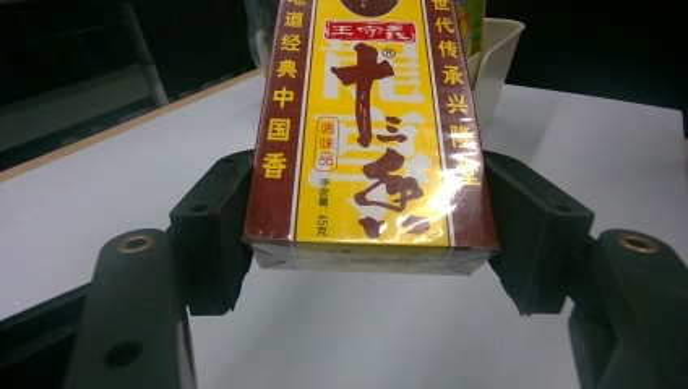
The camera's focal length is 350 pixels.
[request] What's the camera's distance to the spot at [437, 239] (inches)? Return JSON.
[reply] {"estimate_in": 2.9}
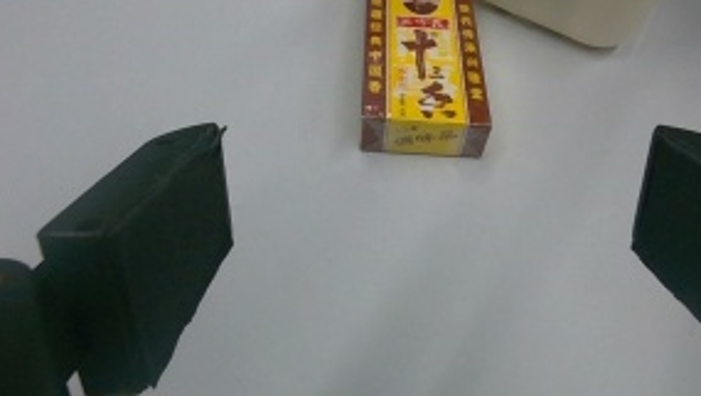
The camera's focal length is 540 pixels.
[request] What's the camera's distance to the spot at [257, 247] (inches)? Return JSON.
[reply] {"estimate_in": 8.7}
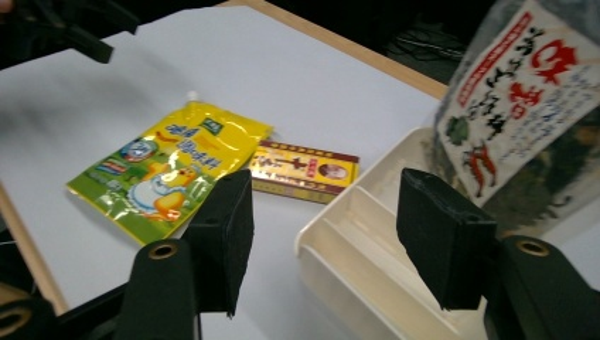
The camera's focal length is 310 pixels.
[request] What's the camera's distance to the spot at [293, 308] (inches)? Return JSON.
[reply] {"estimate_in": 10.6}
